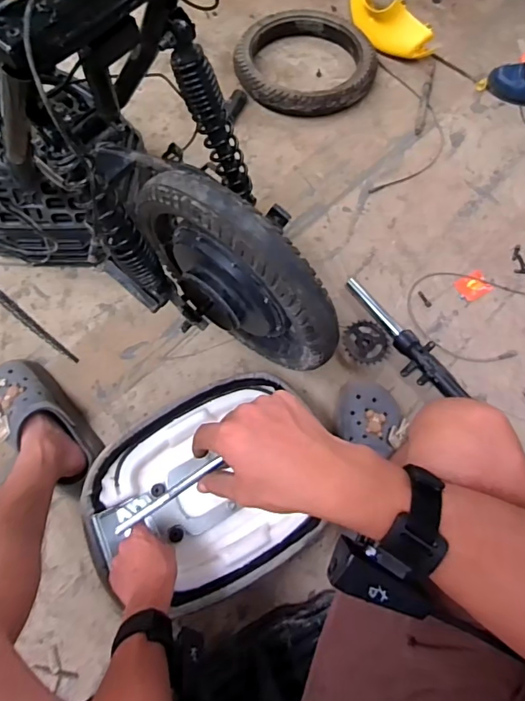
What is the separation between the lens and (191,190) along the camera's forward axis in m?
0.559

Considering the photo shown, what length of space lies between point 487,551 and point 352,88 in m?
1.055

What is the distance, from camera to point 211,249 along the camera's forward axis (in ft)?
2.073

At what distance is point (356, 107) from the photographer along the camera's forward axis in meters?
1.106

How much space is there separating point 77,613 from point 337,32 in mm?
1393

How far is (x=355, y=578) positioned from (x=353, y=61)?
123.6 centimetres

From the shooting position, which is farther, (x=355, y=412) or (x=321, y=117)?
(x=321, y=117)

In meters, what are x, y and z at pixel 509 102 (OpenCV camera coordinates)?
(0.648, -0.655, 1.113)

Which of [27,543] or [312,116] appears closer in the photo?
[27,543]

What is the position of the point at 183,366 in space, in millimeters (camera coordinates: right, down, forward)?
(-150, 20, 898)

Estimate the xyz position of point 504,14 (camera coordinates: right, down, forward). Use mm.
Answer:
(726, -1007, 1228)

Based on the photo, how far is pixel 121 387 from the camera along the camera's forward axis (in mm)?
876

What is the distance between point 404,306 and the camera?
93.2 centimetres

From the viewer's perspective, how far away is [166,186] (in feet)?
1.927

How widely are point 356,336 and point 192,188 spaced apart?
0.463 meters

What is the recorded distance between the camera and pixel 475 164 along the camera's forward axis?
1.054 metres

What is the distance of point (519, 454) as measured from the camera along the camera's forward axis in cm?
38.6

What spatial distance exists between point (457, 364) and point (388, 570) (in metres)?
0.630

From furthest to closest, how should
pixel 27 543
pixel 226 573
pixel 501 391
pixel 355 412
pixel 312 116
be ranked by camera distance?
1. pixel 312 116
2. pixel 501 391
3. pixel 355 412
4. pixel 226 573
5. pixel 27 543

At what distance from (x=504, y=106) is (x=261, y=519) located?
1.151m

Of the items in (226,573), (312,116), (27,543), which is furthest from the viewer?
(312,116)

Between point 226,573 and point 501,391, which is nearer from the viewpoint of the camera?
point 226,573

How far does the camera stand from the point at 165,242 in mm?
775
